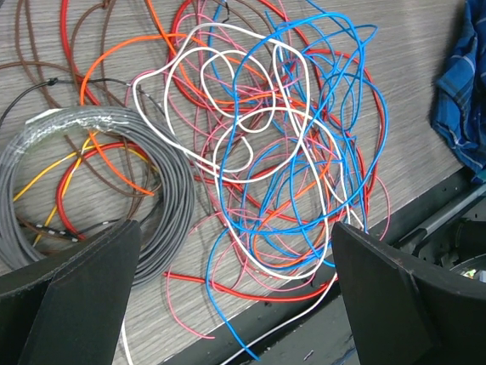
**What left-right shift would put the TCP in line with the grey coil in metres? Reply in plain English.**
From here, 0.122 m left.

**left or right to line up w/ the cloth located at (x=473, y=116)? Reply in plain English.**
From what I can see, right.

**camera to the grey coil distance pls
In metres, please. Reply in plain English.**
0.175 m, roughly.

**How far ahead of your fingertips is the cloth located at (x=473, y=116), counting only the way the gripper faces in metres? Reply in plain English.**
Something like 0.277 m.

